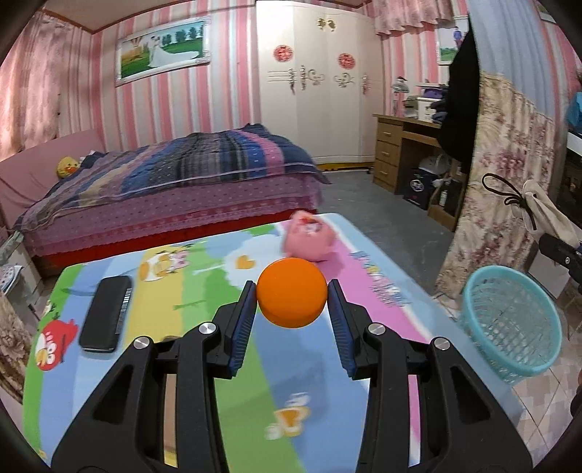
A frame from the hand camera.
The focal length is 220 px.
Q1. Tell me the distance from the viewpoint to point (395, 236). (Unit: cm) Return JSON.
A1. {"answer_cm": 134.6}

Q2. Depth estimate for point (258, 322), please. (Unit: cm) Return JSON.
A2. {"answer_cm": 27.4}

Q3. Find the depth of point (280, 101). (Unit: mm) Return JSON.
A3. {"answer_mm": 2086}

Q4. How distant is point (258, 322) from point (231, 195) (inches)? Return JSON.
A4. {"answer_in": 33.4}

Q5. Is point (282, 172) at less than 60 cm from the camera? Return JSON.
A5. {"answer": false}

